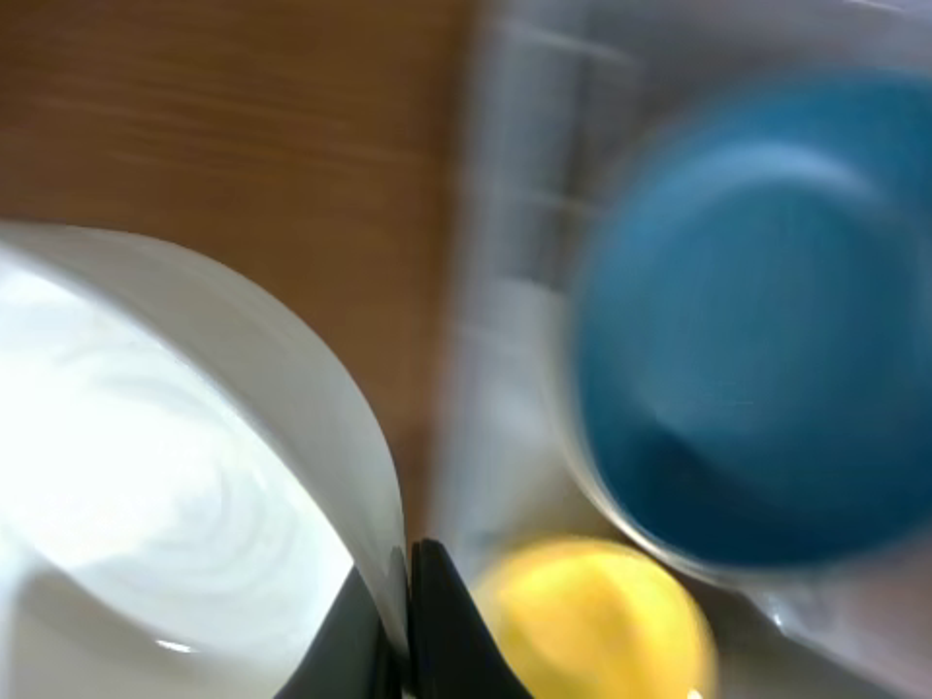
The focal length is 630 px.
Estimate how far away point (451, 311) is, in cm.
30.7
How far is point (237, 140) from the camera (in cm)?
28.7
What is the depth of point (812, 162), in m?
0.266
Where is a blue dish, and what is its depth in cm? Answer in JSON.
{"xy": [802, 298], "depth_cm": 29.5}
